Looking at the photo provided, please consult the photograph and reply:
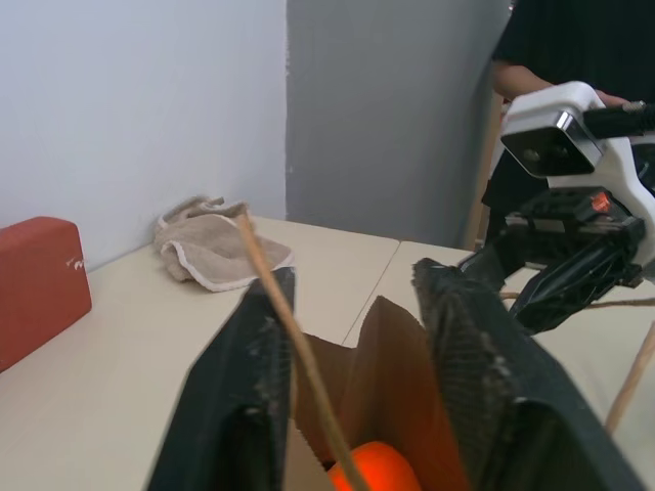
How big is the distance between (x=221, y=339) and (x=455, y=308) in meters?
0.04

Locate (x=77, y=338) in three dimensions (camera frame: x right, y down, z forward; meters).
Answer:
(-0.313, 0.115, 0.513)

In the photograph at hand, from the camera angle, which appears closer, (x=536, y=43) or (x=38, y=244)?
(x=38, y=244)

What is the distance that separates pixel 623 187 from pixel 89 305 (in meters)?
0.61

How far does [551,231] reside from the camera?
22.8cm

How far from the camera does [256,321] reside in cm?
7.2

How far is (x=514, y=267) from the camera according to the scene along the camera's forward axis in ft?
0.81

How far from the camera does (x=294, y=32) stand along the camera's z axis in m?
1.04

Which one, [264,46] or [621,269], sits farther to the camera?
[264,46]

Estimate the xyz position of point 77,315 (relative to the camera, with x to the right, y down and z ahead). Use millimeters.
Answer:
(-336, 93, 550)

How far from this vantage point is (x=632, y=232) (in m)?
0.21

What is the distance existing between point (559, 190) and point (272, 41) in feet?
3.05

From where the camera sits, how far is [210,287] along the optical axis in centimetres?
60.9

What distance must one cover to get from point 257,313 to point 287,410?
0.057 ft

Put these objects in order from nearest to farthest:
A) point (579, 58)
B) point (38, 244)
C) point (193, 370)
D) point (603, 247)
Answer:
point (193, 370) < point (603, 247) < point (38, 244) < point (579, 58)

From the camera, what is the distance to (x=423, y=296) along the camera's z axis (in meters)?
0.09

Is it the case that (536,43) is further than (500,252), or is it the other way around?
(536,43)

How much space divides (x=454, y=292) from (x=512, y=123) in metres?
0.18

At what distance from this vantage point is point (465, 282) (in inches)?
3.29

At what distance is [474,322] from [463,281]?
0.01 meters

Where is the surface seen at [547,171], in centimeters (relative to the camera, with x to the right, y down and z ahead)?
(12.5, -4.3, 23.2)

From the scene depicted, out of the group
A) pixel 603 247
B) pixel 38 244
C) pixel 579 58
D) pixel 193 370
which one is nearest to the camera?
pixel 193 370

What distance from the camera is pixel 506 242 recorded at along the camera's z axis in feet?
0.80
